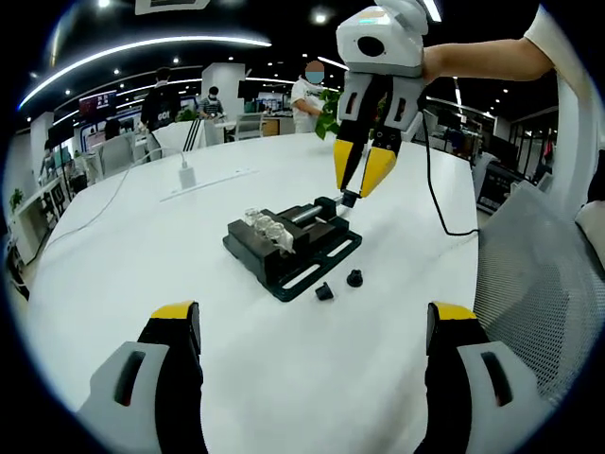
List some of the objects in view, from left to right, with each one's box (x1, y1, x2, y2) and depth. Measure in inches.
green potted plant: [176, 109, 198, 122], 98.8 in
white power adapter: [179, 159, 197, 190], 16.4 in
black bench vise: [223, 198, 362, 302], 9.9 in
gray office chair: [234, 114, 264, 141], 121.5 in
black monitor: [237, 80, 259, 100], 140.4 in
clear plastic part: [244, 208, 263, 227], 9.0 in
clear plastic part: [253, 216, 273, 236], 8.6 in
clear plastic part: [266, 222, 285, 242], 8.2 in
small black knob: [315, 282, 334, 301], 7.5 in
green potted plant: [316, 89, 341, 140], 28.9 in
small black knob: [347, 270, 363, 288], 8.2 in
black monitor: [438, 109, 461, 131], 146.3 in

